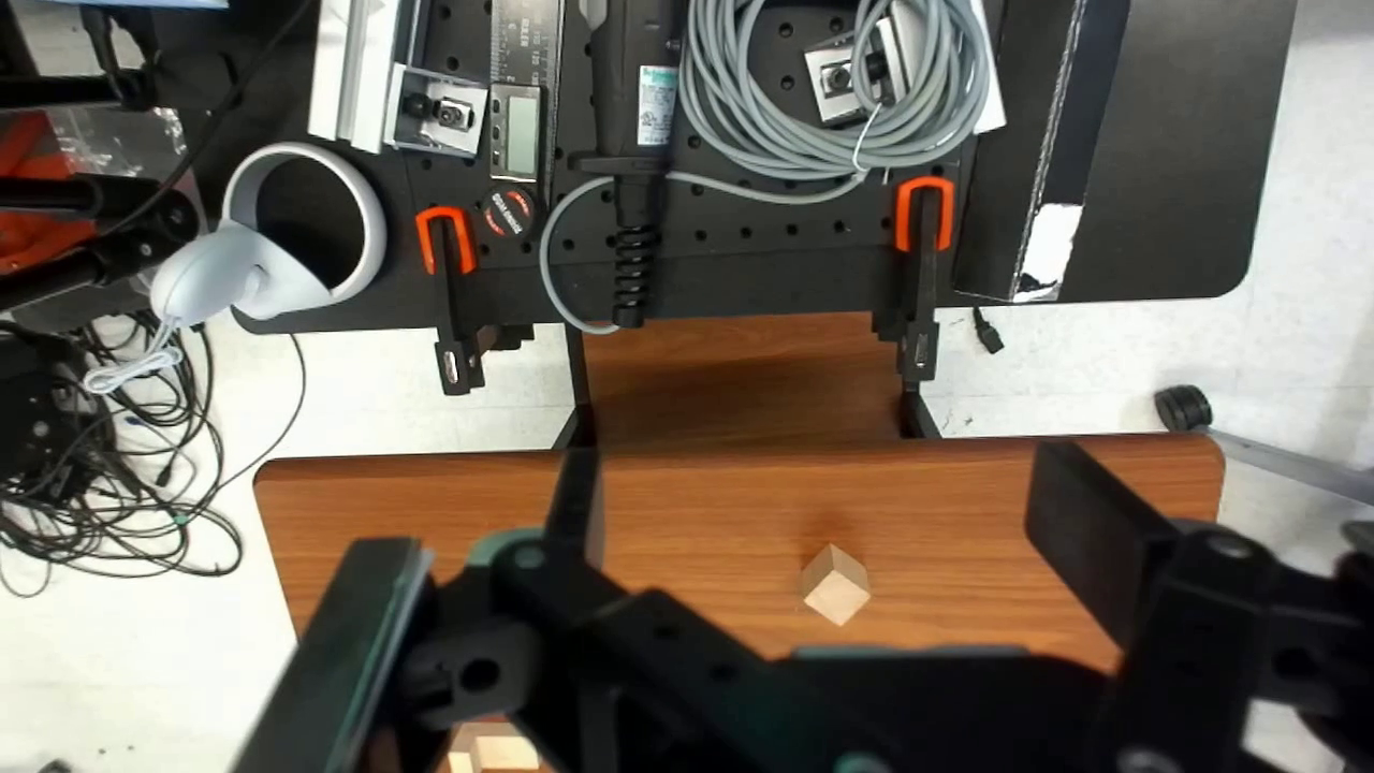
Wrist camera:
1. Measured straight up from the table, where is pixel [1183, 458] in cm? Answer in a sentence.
Relative to the table, the height of pixel [1183, 458] is 0.0cm.
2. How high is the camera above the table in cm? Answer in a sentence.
The camera is 44.9cm above the table.
